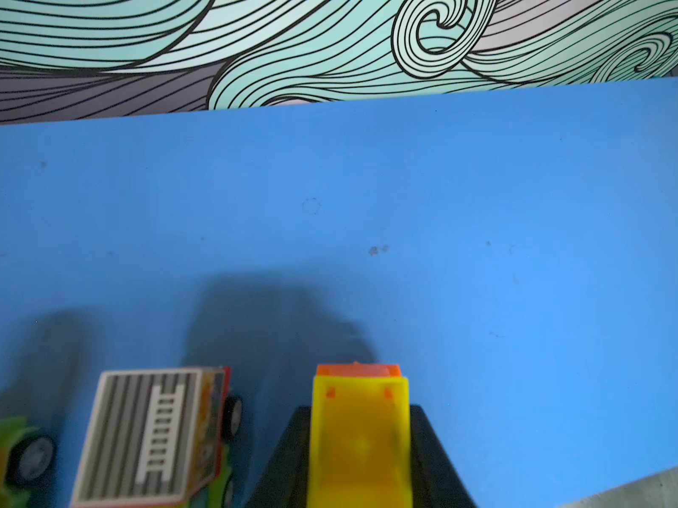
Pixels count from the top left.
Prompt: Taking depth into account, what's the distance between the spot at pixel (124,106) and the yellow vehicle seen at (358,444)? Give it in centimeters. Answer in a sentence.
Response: Measured in 3D, the distance from the spot at pixel (124,106) to the yellow vehicle seen at (358,444) is 39.8 cm.

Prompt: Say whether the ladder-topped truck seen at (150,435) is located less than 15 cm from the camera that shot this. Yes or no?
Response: Yes

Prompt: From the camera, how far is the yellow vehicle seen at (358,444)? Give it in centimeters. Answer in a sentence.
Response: The photo places the yellow vehicle seen at (358,444) at a depth of 7.6 cm.

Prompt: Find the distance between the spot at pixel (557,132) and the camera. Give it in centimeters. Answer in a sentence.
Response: The estimated depth of the spot at pixel (557,132) from the camera is 16.8 cm.

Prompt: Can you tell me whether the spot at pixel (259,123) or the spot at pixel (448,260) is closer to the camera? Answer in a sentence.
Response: Between the spot at pixel (259,123) and the spot at pixel (448,260), the one closer to the camera is the spot at pixel (448,260).

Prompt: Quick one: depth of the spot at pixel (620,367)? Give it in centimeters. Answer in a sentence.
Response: By my estimate, the spot at pixel (620,367) is 11.8 cm from the camera.

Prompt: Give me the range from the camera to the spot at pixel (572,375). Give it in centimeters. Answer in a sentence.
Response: The distance between the lens and the spot at pixel (572,375) is 11.6 cm.

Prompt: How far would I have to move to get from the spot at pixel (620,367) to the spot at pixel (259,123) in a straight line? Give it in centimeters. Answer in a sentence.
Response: Going straight from the spot at pixel (620,367) to the spot at pixel (259,123) covers 20.9 cm.

